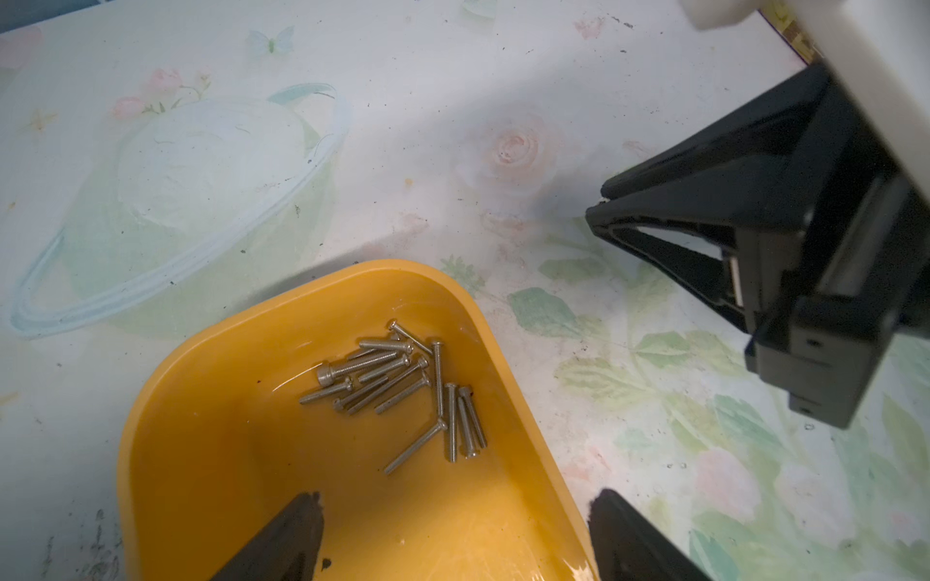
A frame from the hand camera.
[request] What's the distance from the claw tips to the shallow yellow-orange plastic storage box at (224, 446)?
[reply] 155 mm
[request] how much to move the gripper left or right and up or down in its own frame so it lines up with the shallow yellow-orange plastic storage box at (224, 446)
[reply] left by 128 mm; down by 56 mm
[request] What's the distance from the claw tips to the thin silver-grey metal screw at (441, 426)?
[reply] 100 mm
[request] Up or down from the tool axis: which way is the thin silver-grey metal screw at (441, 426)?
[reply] down
